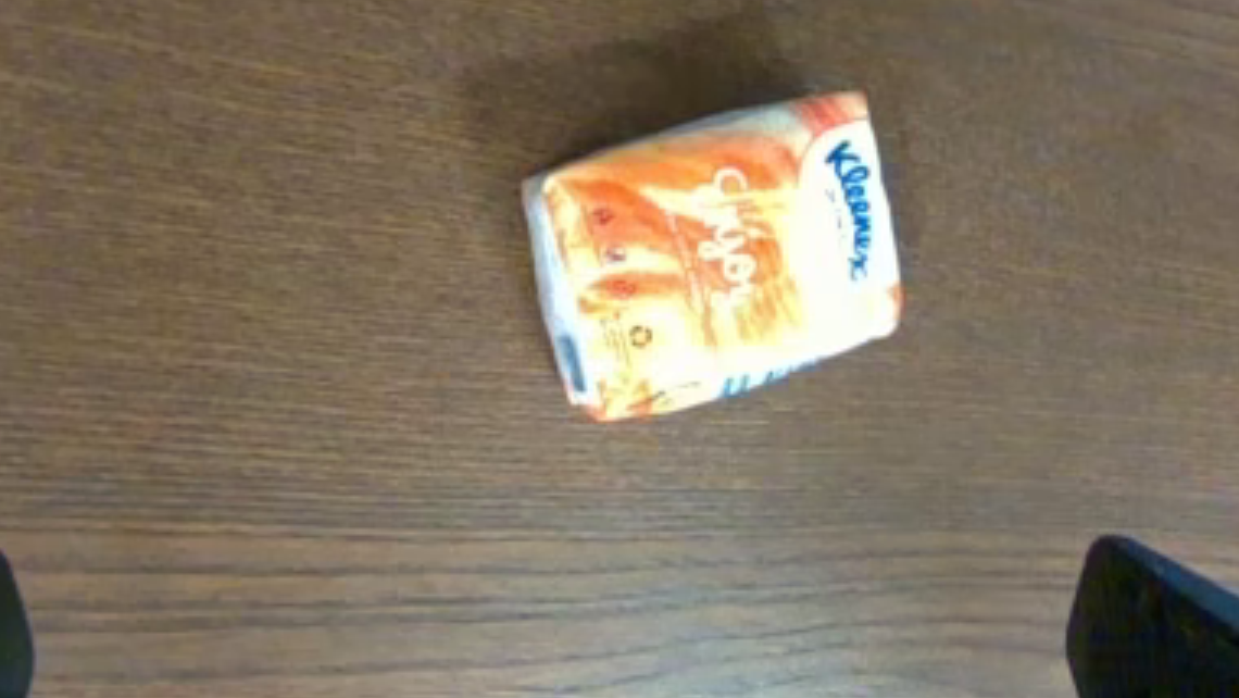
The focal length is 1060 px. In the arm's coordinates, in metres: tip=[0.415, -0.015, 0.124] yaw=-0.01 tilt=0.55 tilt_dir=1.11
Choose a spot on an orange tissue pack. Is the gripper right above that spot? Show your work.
Orange tissue pack: pixel (718, 265)
Spot straight below the gripper: (386, 408)
Error right in the image ≈ 0.063 m
Error up in the image ≈ 0.031 m
Image right, in the arm's axes = (cos(yaw), sin(yaw)) = (cos(-0.01), sin(-0.01)) = (1.000, -0.010)
Image up, in the arm's axes = (-sin(yaw), cos(yaw)) = (0.010, 1.000)
Move = error right × image right + error up × image up = 0.063 × (1.000, -0.010) + 0.031 × (0.010, 1.000) = (0.063, 0.030) m
Target = tip + move = (0.415, -0.015) + (0.063, 0.030) = (0.478, 0.015) m
Length of the move = √(0.063² + 0.030²) = 0.070 m
Lined up (within 0.02 m)? 0.070 ≥ 0.02, so no
